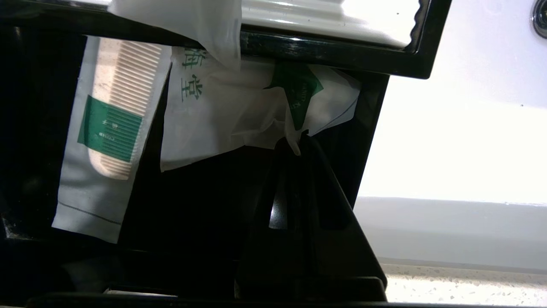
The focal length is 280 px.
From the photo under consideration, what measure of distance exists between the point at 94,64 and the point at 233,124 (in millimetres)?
73

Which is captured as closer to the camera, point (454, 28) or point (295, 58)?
point (295, 58)

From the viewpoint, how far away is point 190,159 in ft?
0.487

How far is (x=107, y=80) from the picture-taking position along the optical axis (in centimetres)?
13.6

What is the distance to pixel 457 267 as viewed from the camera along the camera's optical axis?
0.218 meters

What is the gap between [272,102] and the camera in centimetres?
13.5

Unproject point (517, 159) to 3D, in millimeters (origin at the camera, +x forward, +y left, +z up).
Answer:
(324, -291, -5)

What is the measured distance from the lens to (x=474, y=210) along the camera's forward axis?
1.000 feet

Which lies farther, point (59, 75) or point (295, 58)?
point (59, 75)

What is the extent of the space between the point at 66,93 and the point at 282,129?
0.370ft

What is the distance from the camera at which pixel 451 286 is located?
0.676 feet

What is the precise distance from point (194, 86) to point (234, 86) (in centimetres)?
2.0

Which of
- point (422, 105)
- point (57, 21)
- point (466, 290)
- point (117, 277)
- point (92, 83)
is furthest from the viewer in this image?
point (422, 105)

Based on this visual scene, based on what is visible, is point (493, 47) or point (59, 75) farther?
point (493, 47)

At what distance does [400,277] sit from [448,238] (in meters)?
0.086

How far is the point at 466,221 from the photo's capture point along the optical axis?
28.3cm

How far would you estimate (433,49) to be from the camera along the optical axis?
0.100 metres

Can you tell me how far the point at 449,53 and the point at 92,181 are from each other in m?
0.343

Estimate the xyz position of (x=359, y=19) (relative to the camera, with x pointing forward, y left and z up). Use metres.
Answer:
(0.097, -0.031, 0.048)

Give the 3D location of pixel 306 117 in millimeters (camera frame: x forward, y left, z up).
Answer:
(130, -16, 18)

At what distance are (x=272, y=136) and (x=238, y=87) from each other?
0.031m

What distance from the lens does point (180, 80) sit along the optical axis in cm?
13.5

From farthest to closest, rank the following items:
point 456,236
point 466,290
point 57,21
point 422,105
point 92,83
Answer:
point 422,105
point 456,236
point 466,290
point 92,83
point 57,21
